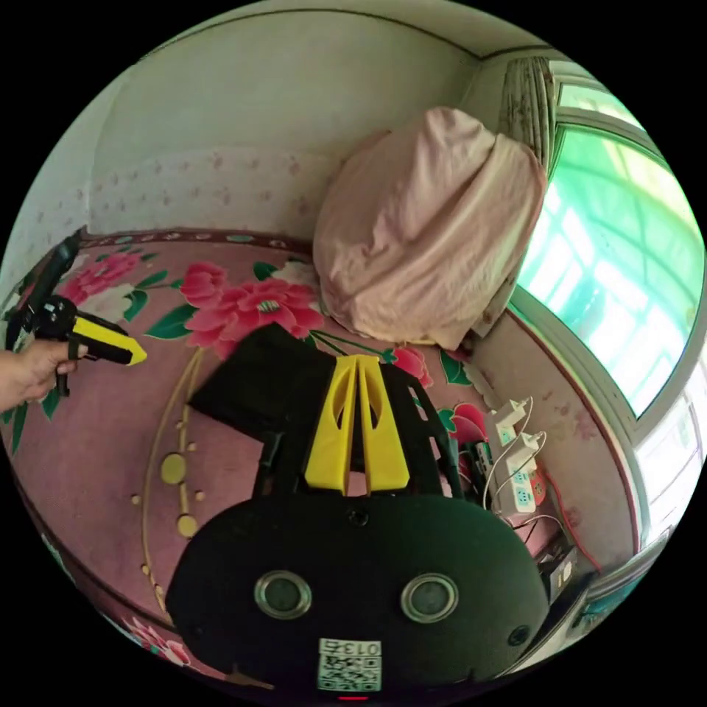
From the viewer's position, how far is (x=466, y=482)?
1.197 feet

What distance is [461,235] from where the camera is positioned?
517mm

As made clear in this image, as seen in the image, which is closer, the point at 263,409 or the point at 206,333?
the point at 263,409

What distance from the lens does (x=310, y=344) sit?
1.855 ft

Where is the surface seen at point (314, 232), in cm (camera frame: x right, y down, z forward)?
(-28.9, -86.4, 125.6)

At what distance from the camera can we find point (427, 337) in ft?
2.291

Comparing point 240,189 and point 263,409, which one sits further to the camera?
point 240,189

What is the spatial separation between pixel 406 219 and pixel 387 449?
2.183 ft

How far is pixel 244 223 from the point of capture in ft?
3.720

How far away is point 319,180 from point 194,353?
1283 millimetres

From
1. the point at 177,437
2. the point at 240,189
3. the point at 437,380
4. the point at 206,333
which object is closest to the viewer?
the point at 177,437

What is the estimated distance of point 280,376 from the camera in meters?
0.435

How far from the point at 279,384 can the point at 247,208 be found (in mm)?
1371

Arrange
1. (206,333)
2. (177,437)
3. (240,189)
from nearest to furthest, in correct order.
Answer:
(177,437) → (206,333) → (240,189)

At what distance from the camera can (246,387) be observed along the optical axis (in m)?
0.388

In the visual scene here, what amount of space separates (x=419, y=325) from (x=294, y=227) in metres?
1.149

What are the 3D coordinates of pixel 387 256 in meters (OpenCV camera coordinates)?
(0.100, -0.322, 0.607)

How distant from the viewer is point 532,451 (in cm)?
30.6

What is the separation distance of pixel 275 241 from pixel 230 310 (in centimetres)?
78.9

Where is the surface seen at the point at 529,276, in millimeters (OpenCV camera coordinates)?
(736, -348, 655)

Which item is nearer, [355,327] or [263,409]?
[263,409]

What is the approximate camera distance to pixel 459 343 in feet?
2.418

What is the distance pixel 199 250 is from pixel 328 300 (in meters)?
0.853
